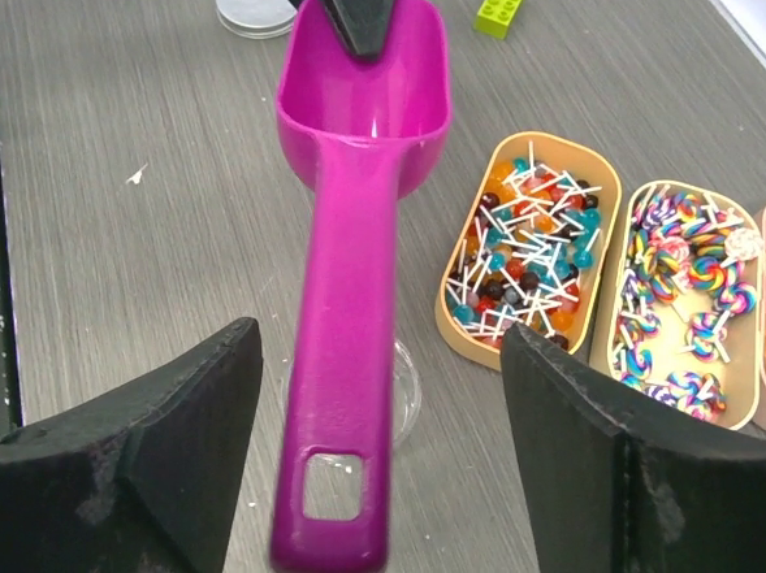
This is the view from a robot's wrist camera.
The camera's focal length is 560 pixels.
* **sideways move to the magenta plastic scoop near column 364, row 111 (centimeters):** left: 0.7
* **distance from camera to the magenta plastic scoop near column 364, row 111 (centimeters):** 22.4
